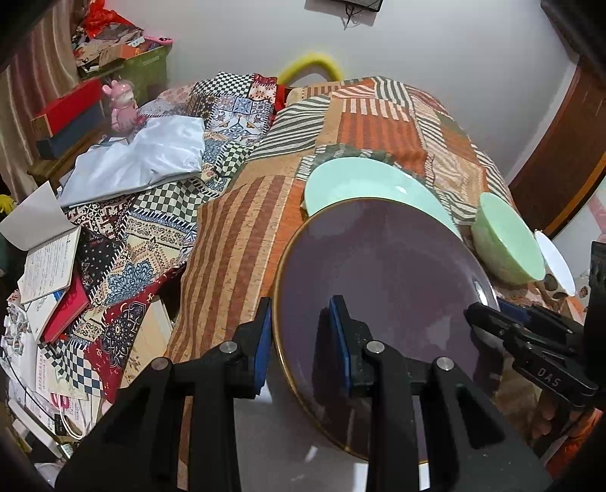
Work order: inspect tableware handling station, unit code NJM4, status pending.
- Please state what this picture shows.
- The picture shows black gripper jaws around a dark purple plate, with pale green dishes and patterned fabrics behind it.
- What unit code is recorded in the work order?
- NJM4
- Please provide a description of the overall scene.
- The scene is a cluttered indoor room in which black gripper jaws are positioned at a large dark plate, with light green dishes behind it. Patchwork and striped fabrics cover the surfaces beyond, and an open notebook, a silvery cloth and a pink figurine are on the left. A plain pale wall and a brown door are visible in the background.
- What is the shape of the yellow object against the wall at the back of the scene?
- A curved arch
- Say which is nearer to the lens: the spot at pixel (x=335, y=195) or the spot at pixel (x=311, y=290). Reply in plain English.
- Of the spot at pixel (x=335, y=195) and the spot at pixel (x=311, y=290), the camera is closer to the spot at pixel (x=311, y=290).
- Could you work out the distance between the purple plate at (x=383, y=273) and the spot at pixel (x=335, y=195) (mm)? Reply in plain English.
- The distance from the purple plate at (x=383, y=273) to the spot at pixel (x=335, y=195) is 115 millimetres.
